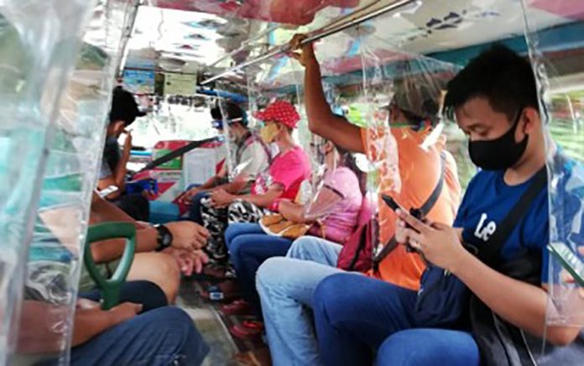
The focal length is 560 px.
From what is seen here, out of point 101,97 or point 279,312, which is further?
point 279,312

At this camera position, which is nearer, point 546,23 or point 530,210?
point 546,23

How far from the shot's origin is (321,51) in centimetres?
281

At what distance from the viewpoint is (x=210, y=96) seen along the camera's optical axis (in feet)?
17.3

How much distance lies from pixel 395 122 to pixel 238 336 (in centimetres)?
140

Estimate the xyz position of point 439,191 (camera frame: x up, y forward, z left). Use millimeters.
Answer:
(-29, 1830, -479)

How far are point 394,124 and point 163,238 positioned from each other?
0.92 m

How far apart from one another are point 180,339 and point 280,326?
88 cm

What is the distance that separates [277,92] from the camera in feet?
12.4

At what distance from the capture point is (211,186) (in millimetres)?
4645

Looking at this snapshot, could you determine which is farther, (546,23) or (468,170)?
(468,170)

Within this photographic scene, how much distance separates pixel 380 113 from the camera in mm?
2084

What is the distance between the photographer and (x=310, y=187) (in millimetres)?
3111

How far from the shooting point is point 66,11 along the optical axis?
57 centimetres

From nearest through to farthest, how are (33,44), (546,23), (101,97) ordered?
(33,44), (101,97), (546,23)

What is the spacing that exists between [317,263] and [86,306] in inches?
46.4

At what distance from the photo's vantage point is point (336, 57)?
2871 millimetres

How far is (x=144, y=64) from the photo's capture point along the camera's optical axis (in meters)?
4.56

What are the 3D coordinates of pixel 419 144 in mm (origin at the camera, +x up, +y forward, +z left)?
(130, 1917, -436)

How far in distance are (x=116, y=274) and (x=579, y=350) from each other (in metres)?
1.03

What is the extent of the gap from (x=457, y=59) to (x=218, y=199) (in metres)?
2.05

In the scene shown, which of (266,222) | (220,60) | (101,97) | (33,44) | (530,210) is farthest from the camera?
(220,60)

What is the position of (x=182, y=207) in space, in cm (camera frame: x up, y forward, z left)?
(-21, 469, 91)
